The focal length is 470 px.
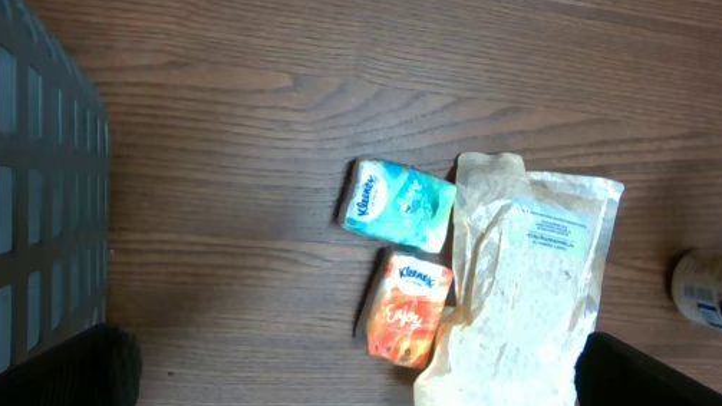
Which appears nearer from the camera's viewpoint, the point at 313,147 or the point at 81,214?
the point at 81,214

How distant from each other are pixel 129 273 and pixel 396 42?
0.256 metres

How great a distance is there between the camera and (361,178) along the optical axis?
1.062ft

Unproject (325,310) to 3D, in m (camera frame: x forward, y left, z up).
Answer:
(0.350, 0.027, -0.080)

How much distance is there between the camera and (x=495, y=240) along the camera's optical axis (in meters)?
0.335

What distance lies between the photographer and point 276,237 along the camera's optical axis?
33.9 centimetres

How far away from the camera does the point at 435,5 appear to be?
360 millimetres

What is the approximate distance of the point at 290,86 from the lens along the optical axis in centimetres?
33.8

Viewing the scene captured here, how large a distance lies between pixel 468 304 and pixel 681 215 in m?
0.231

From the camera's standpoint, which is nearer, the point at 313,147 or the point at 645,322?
the point at 313,147

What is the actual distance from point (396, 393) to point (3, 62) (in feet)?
1.070

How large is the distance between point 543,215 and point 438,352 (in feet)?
0.408

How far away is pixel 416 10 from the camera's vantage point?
0.357 m

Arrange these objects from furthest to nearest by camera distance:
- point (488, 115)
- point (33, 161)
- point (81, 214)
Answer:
1. point (488, 115)
2. point (81, 214)
3. point (33, 161)

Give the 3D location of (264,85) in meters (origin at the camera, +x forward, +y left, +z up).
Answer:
(0.333, 0.070, 0.085)

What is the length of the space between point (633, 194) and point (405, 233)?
0.720 ft

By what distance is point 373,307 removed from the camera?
1.092 ft

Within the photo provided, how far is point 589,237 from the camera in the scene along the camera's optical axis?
36.2cm

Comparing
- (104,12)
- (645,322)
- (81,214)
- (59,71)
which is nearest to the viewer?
(59,71)

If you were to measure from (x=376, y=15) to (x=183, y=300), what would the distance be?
9.97 inches

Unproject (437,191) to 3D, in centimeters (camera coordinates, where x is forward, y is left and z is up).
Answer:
(33.4, -5.4, 0.8)

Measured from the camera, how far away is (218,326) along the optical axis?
334mm

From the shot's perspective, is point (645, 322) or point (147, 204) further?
point (645, 322)
